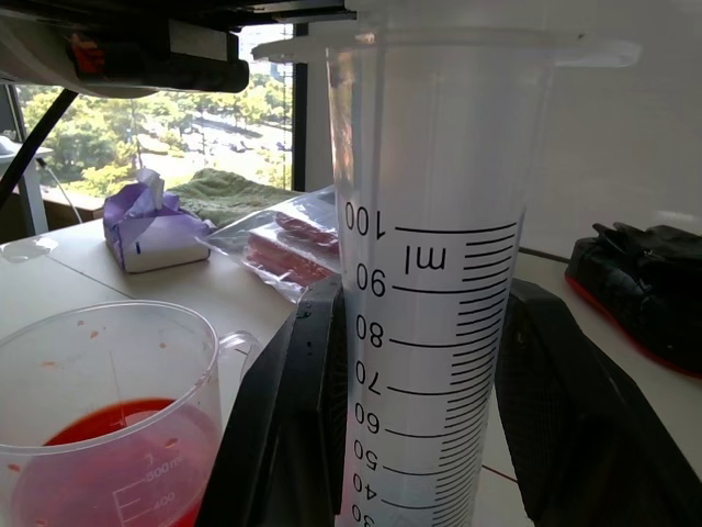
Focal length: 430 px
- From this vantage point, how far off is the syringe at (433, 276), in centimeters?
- 6.9 centimeters.
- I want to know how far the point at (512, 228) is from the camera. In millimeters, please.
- 70 millimeters.
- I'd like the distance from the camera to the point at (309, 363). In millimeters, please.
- 65 millimeters.
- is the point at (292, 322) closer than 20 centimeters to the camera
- Yes.
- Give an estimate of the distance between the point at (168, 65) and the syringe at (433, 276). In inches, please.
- 3.3 inches.
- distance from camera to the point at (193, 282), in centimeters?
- 46.5 centimeters.
